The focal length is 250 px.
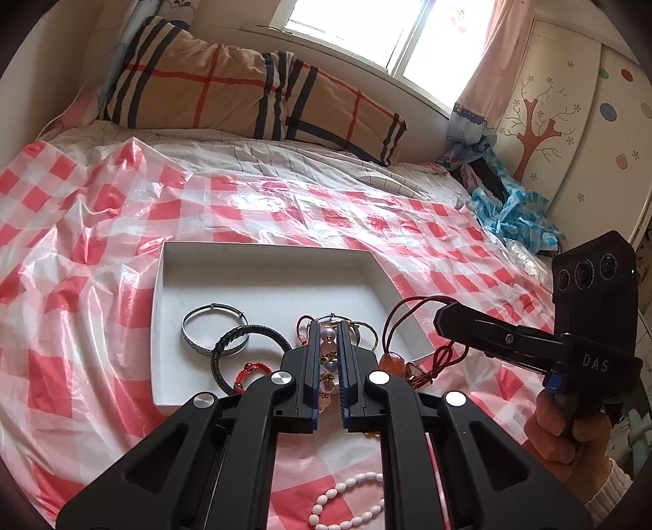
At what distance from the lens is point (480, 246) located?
0.675 meters

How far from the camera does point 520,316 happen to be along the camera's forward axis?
0.468m

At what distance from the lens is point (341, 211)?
54.7cm

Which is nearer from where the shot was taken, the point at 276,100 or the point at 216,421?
the point at 216,421

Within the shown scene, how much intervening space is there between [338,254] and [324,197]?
10.01 inches

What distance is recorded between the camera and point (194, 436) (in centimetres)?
5.0

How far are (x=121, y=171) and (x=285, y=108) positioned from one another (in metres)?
0.628

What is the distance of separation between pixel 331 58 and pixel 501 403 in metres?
1.202

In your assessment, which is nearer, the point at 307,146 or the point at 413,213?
the point at 413,213

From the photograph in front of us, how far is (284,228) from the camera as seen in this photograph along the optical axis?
0.424 m

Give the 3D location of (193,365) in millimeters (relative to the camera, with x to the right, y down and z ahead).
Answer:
(-118, 89, 192)

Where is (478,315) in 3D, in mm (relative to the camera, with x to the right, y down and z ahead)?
(81, 26, 112)

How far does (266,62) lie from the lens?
25.06 inches

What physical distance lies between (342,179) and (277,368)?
0.619 meters

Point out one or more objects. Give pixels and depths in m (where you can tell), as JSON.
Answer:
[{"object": "white oval-bead bracelet", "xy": [346, 504]}, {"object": "white shallow box", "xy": [261, 267], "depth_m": 0.316}, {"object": "red-and-white plastic cover", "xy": [102, 285]}, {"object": "plaid pillow", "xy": [253, 90], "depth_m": 0.635}, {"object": "silver bangle", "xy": [192, 338]}, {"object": "pale bead bracelet", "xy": [329, 338]}]

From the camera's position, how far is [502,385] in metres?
0.280

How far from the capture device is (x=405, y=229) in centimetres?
60.9

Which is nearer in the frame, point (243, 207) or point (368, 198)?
point (243, 207)
